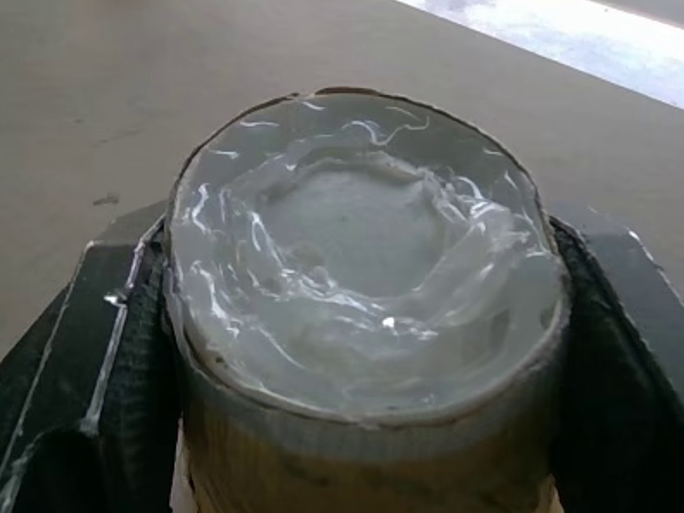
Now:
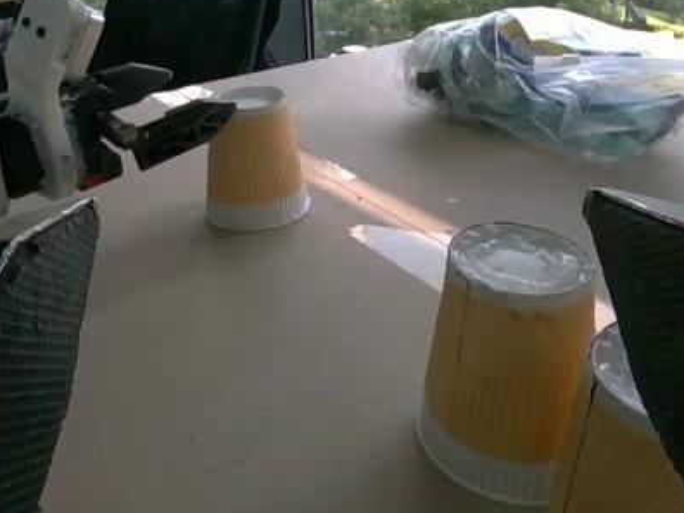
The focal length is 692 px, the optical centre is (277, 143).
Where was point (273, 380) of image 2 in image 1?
[161, 67]
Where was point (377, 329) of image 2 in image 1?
[275, 15]
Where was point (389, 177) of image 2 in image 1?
out of view
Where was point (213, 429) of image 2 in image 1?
[93, 111]
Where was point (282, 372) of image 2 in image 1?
[171, 59]
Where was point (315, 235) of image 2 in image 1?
out of view
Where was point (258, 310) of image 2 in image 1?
[145, 13]
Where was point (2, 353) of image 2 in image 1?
on the gripper
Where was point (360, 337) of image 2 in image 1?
[256, 24]
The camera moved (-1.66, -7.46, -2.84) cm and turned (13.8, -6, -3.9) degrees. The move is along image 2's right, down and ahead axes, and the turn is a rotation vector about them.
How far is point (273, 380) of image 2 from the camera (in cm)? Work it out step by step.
Same point in image 1: (161, 67)
Lens distortion: small
Corrected for the turn = (161, 67) rotated by (-13.8, 6, 3.9) degrees = (234, 229)
Disparity in y = 229 − 380 = -151 px
Pixels from centre = 229 − 143 = 86 px
Depth = (focal length × move down − pixels from centre × move ahead) / disparity = (692 × (-7.46) − 86 × (-2.84)) / (-151) = (-5162.32 − (-244.24)) / (-151) = -4918.08 / (-151) = 32.6 cm
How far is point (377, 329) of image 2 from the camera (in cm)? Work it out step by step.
Same point in image 1: (275, 15)
Lens distortion: small
Corrected for the turn = (275, 15) rotated by (-13.8, 6, 3.9) degrees = (350, 186)
Disparity in y = 186 − 329 = -143 px
Pixels from centre = 186 − 143 = 43 px
Depth = (focal length × move down − pixels from centre × move ahead) / disparity = (692 × (-7.46) − 43 × (-2.84)) / (-143) = (-5162.32 − (-122.12)) / (-143) = -5040.2 / (-143) = 35.2 cm
